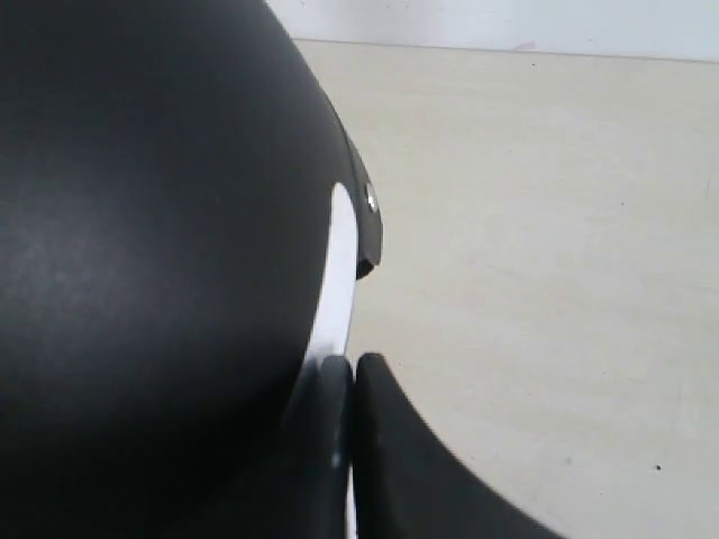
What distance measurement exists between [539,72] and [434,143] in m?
0.122

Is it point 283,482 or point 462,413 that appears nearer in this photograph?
point 283,482

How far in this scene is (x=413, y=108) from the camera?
0.552 m

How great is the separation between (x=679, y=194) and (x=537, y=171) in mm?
107

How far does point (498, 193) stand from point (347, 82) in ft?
0.722

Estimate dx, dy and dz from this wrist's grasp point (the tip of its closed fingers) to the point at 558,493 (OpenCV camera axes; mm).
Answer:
(129, 127, 238)

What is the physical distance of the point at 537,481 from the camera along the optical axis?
364 millimetres

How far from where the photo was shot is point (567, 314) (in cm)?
41.2

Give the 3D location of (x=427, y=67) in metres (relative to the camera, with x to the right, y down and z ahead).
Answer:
(0.072, -0.184, 0.575)

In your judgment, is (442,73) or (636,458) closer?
(636,458)

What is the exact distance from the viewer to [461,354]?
0.418 metres

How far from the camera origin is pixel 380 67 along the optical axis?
0.593 metres

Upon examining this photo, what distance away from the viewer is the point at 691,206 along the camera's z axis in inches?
16.82

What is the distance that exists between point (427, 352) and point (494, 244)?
0.348ft

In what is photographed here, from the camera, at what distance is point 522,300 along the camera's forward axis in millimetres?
426

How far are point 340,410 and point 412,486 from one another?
23 millimetres

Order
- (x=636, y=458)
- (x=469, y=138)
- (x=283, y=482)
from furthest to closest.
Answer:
1. (x=469, y=138)
2. (x=636, y=458)
3. (x=283, y=482)

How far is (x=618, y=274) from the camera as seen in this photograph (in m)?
0.416

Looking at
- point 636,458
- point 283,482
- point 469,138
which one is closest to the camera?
point 283,482

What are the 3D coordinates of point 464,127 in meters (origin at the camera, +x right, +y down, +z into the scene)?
(0.100, -0.112, 0.523)

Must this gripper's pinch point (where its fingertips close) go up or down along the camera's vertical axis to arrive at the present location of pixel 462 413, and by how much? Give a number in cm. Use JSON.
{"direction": "down", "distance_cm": 8.8}

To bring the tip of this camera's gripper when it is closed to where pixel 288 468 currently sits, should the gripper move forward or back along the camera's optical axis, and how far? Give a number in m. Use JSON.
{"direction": "back", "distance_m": 0.046}

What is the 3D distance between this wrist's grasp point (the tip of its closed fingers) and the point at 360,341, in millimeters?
327

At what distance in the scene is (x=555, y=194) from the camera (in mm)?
463

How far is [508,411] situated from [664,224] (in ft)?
0.618

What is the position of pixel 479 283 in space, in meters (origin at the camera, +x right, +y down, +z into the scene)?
(0.097, 0.030, 0.442)

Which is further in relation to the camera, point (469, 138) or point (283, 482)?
point (469, 138)
